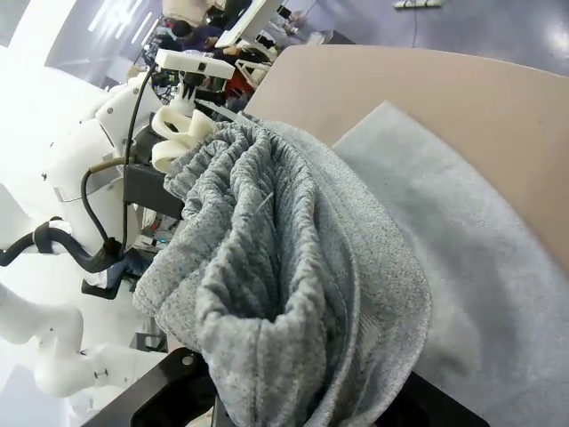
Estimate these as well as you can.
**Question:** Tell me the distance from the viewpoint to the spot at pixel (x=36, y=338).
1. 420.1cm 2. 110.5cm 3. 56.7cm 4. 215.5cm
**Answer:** 3

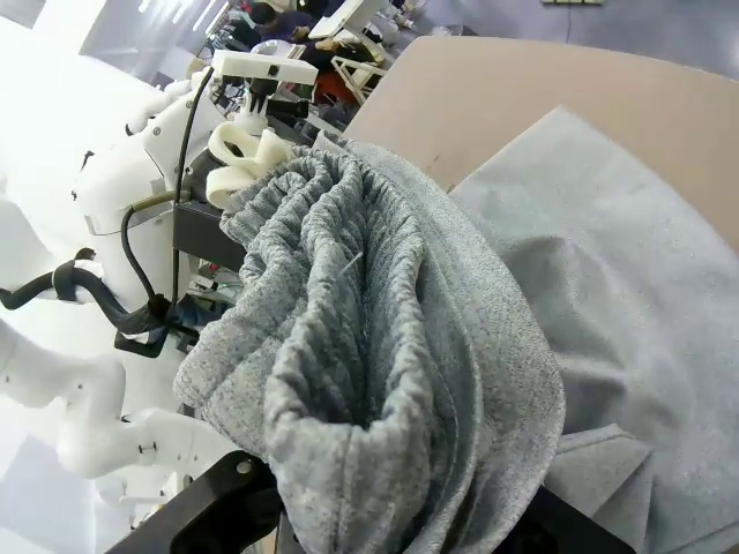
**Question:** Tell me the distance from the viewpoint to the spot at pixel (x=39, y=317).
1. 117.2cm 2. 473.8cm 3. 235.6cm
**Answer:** 3

